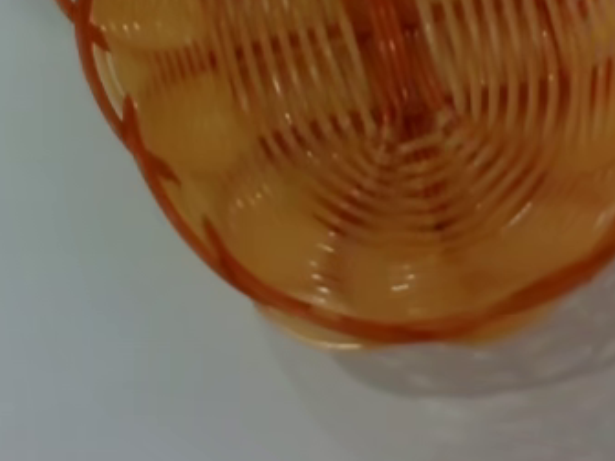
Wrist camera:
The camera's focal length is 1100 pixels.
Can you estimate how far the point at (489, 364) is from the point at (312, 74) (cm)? 7.5 centimetres
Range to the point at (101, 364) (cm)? 25.0 centimetres
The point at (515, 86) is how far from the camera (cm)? 24.1 centimetres
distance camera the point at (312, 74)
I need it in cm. 24.9 centimetres
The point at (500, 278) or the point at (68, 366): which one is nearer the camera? the point at (500, 278)
